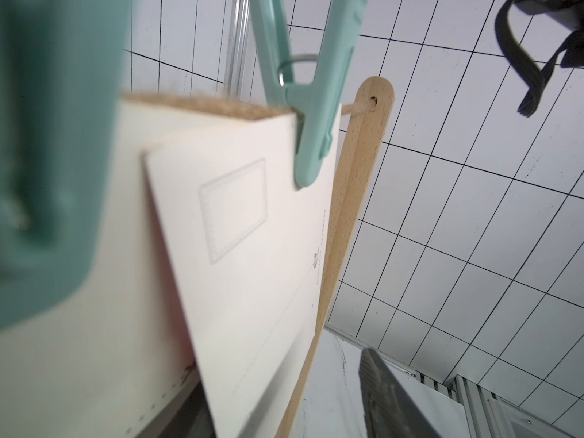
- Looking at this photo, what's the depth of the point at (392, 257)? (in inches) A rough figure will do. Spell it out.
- Twenty-one inches
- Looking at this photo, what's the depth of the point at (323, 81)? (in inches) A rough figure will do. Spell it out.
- Three inches
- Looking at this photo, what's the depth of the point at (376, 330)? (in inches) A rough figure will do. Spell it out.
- Twenty-four inches
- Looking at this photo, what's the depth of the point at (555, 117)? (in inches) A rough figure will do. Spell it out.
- Fifteen inches
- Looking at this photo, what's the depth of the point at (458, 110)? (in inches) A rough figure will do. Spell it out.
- Seventeen inches
